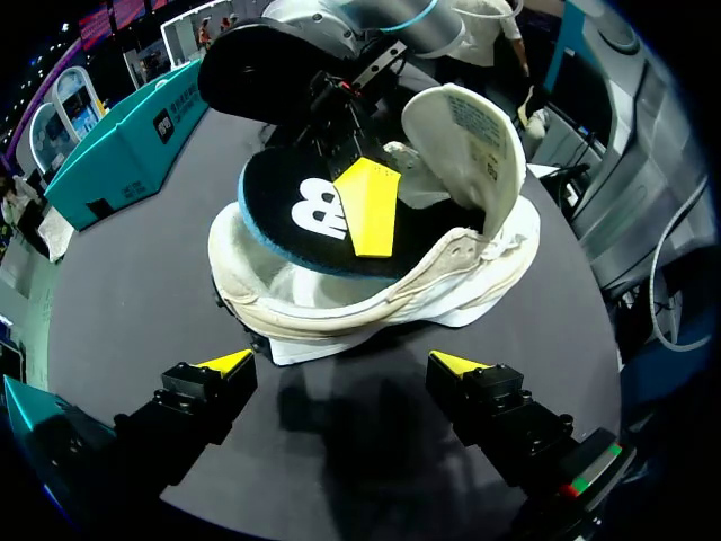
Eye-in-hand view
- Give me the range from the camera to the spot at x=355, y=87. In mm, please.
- 105 millimetres
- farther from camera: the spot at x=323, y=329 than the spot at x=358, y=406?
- No
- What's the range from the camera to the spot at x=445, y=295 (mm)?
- 136 millimetres
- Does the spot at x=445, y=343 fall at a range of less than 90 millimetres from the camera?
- No
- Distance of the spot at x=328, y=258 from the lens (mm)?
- 86 millimetres
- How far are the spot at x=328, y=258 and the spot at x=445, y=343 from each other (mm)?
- 146 millimetres
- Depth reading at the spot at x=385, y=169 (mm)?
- 96 millimetres
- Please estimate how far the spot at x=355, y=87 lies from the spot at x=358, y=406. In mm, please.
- 214 millimetres
